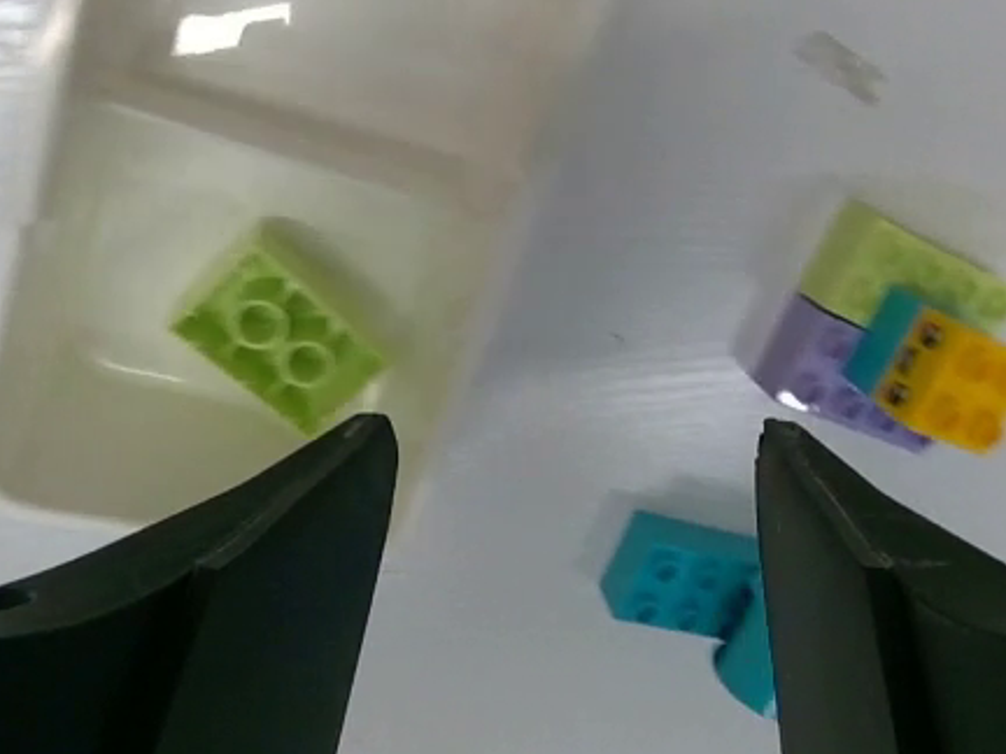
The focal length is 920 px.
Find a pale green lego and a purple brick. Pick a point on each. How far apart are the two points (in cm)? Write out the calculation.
Pale green lego: pixel (278, 326), depth ~ 23.3 cm
Purple brick: pixel (799, 368), depth ~ 28.1 cm
Offset in the image plane ~ 14.4 cm
Depth offset = 28.1 - 23.3 = 4.8 cm
Distance = sqrt(offset in the image plane**2 + depth offset**2) = sqrt(14.4**2 + 4.8**2) = 15.2 cm
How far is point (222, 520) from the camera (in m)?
0.10
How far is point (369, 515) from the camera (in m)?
0.13
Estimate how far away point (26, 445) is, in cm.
20.4
